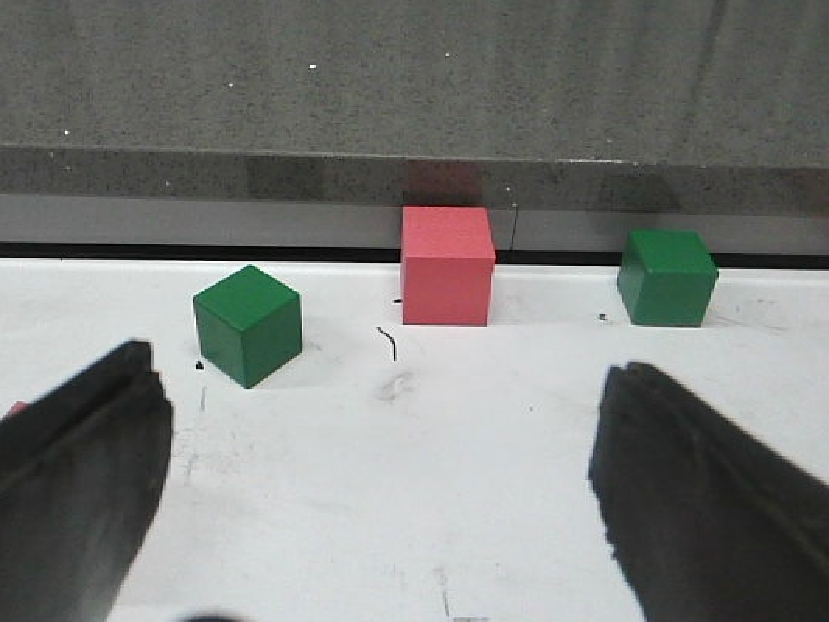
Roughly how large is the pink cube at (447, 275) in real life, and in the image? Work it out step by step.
Actual span ≈ 8.2 cm
Edge pixels: (447, 207), (447, 324)
Span in the image = 324 - 207 = 117 px
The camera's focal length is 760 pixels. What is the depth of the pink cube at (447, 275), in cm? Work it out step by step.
Distance from the camera = focal length * actual span / span in the image = 760 * 8.2 / 117 = 53.3 cm
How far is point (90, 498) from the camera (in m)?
0.09
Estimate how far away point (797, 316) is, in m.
0.55
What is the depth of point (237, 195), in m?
0.55
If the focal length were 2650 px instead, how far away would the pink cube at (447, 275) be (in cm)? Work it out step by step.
Distance from the camera = focal length * actual span / span in the image = 2650 * 8.2 / 117 = 185.7 cm
